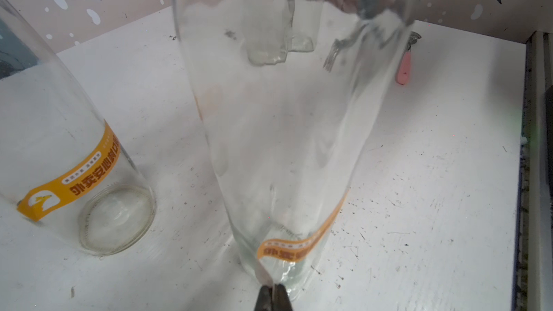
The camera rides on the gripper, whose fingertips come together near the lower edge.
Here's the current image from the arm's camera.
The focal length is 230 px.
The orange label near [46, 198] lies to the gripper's left.
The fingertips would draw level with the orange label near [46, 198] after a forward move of 5 cm.
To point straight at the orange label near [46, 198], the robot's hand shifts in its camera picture up.
